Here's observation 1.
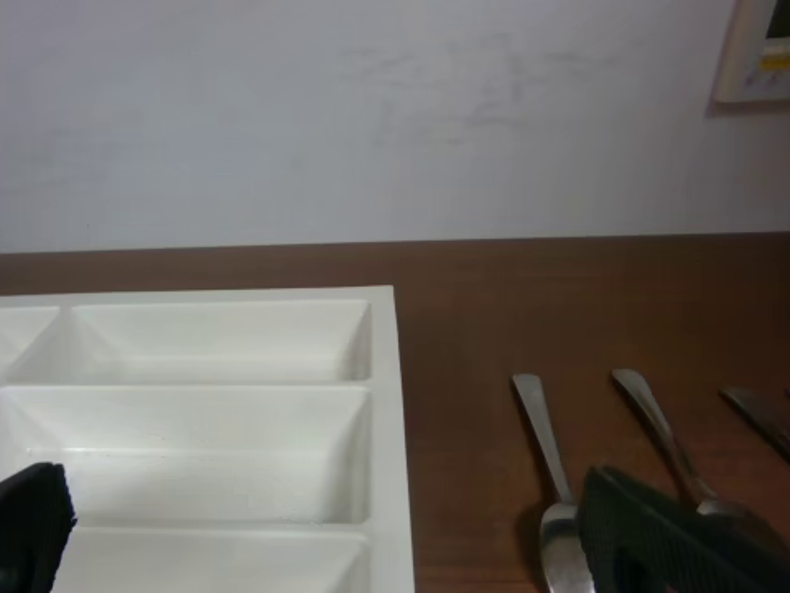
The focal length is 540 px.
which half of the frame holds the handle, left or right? right
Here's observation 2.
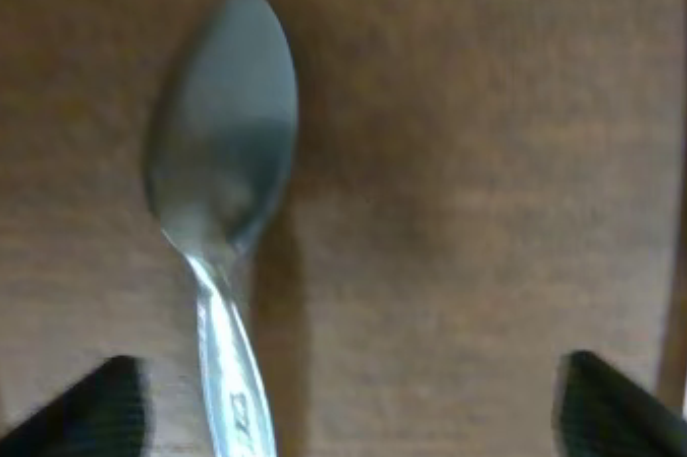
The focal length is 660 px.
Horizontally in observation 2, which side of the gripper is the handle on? left
